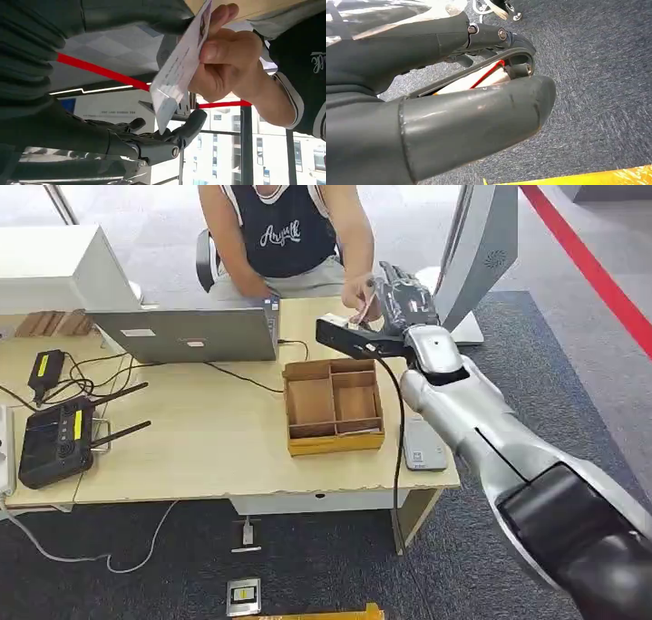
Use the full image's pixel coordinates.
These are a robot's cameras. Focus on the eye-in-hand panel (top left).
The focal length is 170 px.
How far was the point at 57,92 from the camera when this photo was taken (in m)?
5.74

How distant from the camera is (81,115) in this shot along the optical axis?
448.5cm

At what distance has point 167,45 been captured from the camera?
1.34 metres

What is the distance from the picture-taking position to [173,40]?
132.4 centimetres

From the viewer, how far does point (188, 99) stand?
136.0 cm
